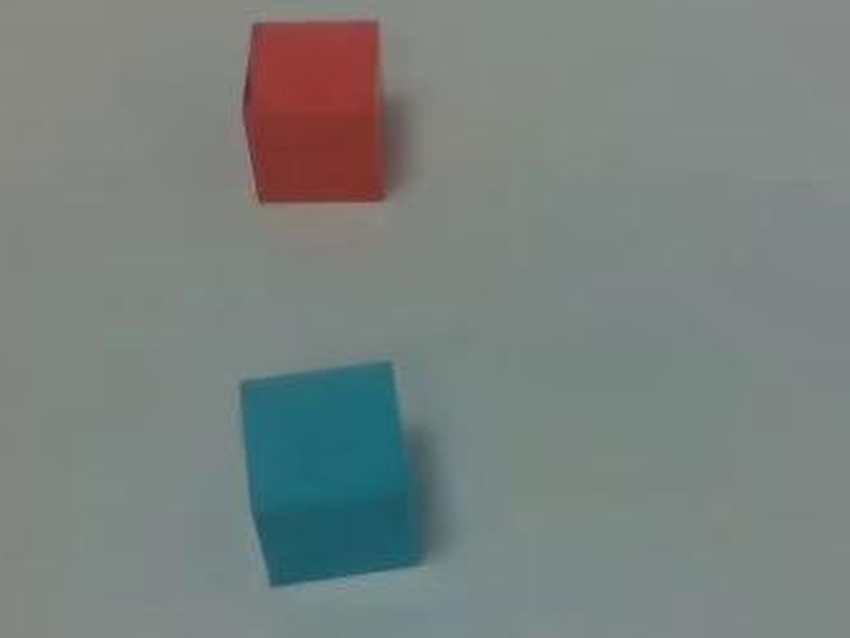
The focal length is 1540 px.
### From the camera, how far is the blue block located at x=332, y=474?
0.373 m

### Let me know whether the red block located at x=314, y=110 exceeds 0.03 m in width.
yes

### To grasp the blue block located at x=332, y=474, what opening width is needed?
0.040 m

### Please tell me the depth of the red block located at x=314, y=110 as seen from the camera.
0.454 m

